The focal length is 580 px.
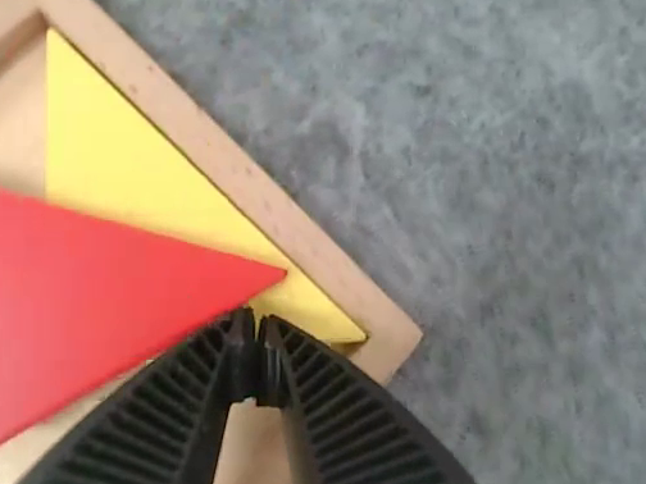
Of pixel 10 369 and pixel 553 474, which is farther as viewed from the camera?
pixel 553 474

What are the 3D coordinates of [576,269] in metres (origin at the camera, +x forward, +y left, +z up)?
(0.172, -0.072, -0.008)

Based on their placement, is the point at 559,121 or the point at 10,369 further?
the point at 559,121

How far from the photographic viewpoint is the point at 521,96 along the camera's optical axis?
0.566 feet

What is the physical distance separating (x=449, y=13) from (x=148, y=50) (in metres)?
0.086

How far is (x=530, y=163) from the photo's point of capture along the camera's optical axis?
0.172m

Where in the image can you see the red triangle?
[48,290]

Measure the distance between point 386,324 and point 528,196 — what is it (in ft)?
0.190

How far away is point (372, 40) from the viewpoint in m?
0.164

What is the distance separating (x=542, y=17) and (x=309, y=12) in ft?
0.230

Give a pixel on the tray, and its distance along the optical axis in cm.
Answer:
[253,199], 14.5 cm

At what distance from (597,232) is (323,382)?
107 mm

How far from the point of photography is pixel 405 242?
162mm

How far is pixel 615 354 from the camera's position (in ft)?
0.565

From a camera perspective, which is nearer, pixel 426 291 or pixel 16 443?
pixel 16 443

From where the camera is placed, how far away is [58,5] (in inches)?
5.34

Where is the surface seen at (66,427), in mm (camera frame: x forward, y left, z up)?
(137, 61, -44)

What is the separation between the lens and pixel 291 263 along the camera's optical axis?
0.476 feet

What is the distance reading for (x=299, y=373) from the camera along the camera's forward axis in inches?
4.32
